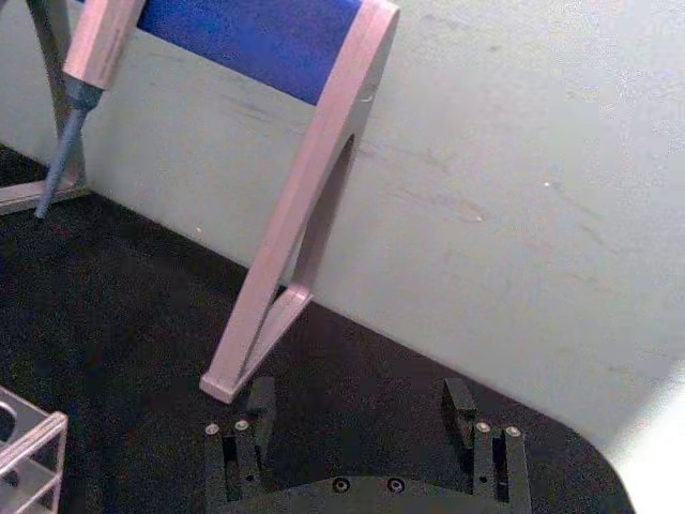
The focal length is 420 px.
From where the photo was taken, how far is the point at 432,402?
378mm

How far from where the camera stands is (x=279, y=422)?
301mm

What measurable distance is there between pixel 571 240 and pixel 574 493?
21.2cm

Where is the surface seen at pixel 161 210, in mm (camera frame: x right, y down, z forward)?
(-203, -53, 478)

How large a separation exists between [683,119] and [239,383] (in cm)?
38.9

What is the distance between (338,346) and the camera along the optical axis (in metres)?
0.398

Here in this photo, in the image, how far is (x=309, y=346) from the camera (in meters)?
0.384

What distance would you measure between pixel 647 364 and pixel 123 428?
442mm

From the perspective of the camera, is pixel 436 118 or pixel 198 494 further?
pixel 436 118

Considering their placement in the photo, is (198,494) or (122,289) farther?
(122,289)

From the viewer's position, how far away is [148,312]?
0.349 metres

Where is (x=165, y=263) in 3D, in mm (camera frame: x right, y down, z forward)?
(-172, 6, 415)

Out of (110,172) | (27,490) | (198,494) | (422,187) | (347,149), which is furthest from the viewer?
(110,172)

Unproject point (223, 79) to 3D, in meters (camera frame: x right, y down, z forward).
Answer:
(-0.114, -0.173, 0.409)

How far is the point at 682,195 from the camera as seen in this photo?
1.104 feet

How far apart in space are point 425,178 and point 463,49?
109 mm

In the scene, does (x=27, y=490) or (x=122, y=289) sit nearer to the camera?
(x=27, y=490)

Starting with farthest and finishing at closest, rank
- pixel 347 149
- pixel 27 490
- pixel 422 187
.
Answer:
pixel 422 187 > pixel 347 149 > pixel 27 490

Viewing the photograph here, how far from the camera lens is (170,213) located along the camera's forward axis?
47.6cm

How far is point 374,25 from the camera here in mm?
247

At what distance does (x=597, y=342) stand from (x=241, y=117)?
15.99 inches

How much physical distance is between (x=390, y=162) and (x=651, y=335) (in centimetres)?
28.6

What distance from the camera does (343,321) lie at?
1.430 feet
